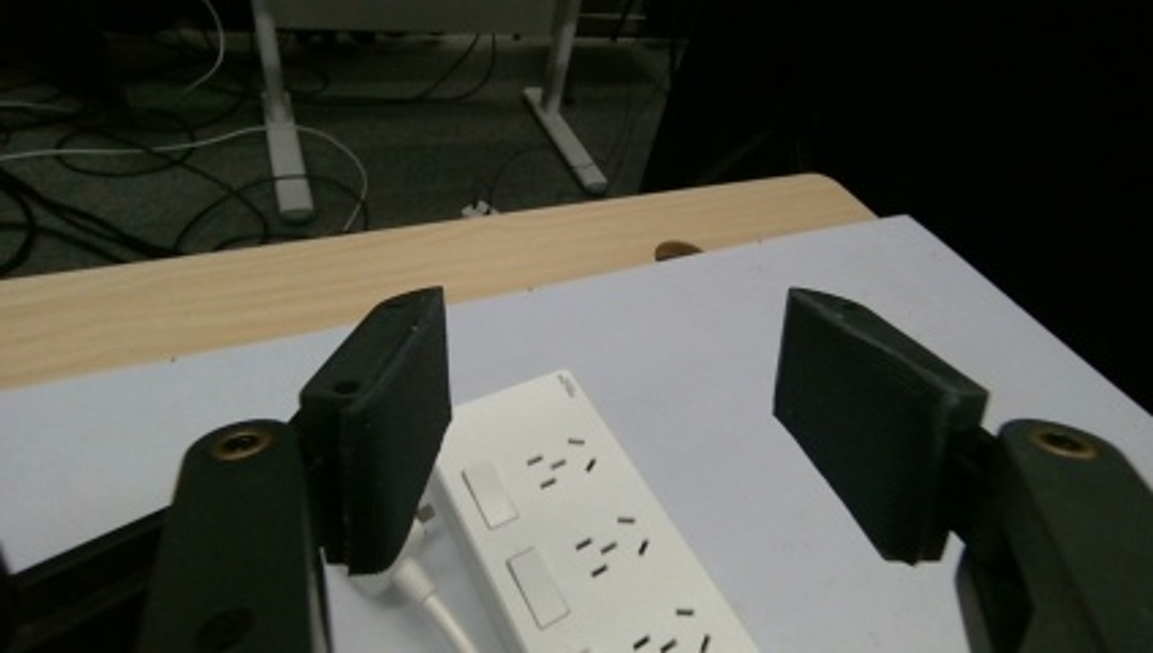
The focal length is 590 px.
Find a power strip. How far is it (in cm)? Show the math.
Location: (591, 578)
Opposite edges: (490, 607), (655, 496)
Span in pixels = √((655 − 490)² + (607 − 496)²) = 199 px
Actual span ≈ 8.6 cm
Depth = focal length × actual span / span in pixels = 590 × 8.6 / 199 = 25.5 cm
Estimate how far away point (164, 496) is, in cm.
25.0
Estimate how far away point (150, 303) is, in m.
0.337
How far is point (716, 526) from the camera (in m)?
0.297
